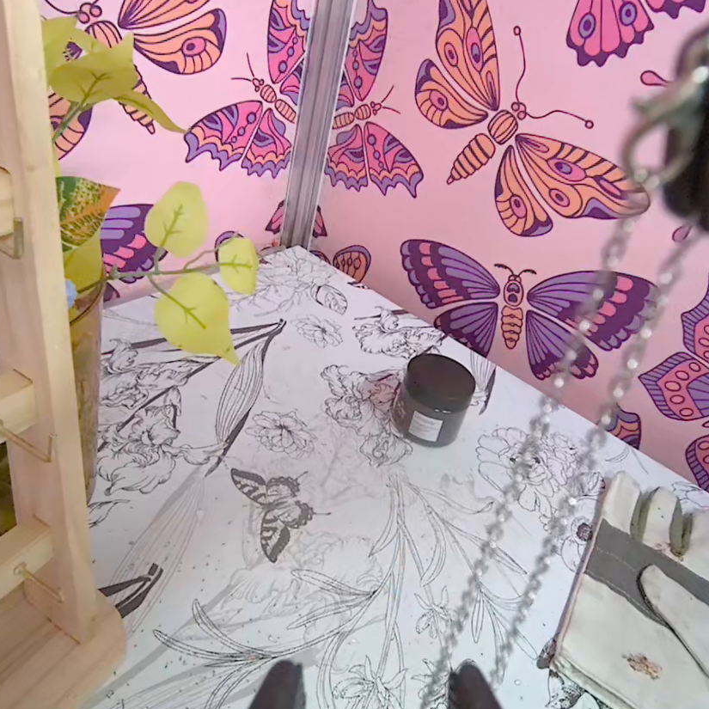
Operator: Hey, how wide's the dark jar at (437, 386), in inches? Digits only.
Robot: 2.6
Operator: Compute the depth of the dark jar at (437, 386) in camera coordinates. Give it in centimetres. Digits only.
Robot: 55.7
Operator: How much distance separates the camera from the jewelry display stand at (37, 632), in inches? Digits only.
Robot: 13.4
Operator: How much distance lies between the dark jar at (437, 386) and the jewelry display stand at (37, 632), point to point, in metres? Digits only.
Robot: 0.360
